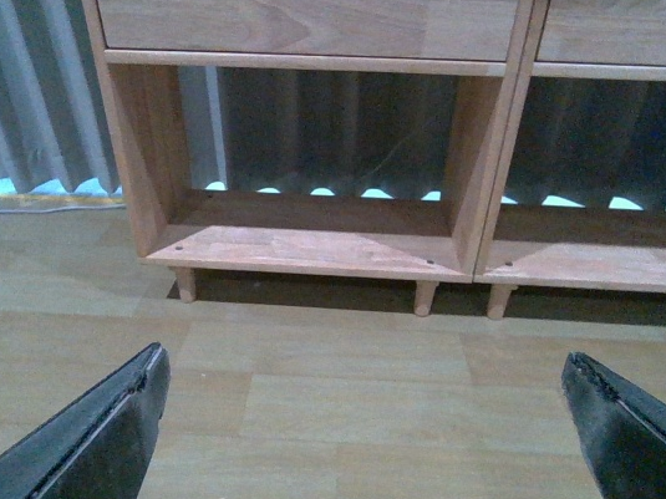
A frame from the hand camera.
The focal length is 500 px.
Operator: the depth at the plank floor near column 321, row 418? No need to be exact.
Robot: 29 in
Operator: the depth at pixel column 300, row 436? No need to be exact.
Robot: 28 in
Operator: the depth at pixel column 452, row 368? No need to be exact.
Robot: 33 in
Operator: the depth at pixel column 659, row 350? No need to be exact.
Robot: 35 in
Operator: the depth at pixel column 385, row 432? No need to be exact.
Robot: 28 in
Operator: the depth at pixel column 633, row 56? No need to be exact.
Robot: 26 in
